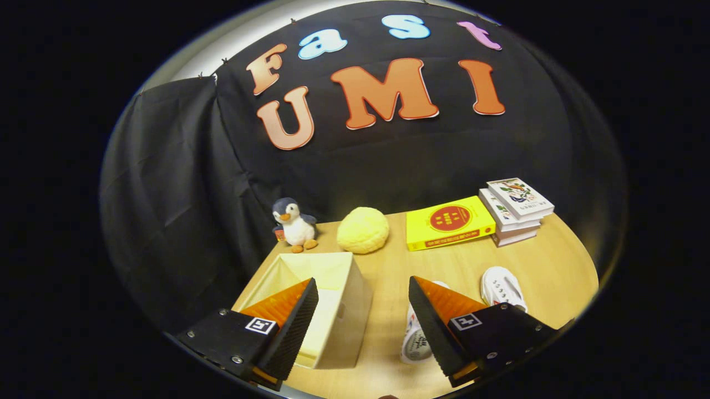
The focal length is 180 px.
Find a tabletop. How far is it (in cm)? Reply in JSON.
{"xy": [388, 266], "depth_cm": 46.7}
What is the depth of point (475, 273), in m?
0.353
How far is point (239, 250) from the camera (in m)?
0.907
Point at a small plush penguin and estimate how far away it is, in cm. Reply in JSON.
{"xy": [294, 224], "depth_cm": 63.6}
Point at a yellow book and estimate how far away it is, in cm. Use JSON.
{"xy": [449, 221], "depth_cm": 48.6}
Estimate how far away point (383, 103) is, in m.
0.558
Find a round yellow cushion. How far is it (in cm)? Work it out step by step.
Location: (363, 230)
Edges: (340, 223), (387, 238)
Size in the image = sqrt((387 - 340)^2 + (238 - 223)^2) = 49 px
Physical size: about 15.0 cm
Distance from the camera = focal length * physical size / size in the image = 180 * 15.0 / 49 = 55.1 cm
